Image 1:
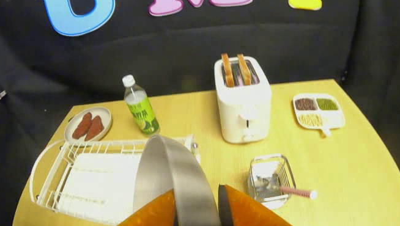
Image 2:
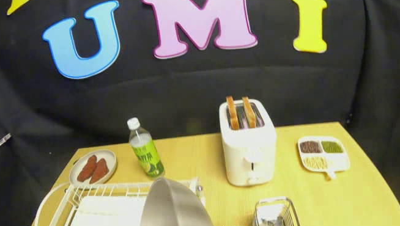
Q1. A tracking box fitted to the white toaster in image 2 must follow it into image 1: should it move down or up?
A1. Up

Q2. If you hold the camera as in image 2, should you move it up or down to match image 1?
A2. Down

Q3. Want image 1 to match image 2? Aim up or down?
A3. Up

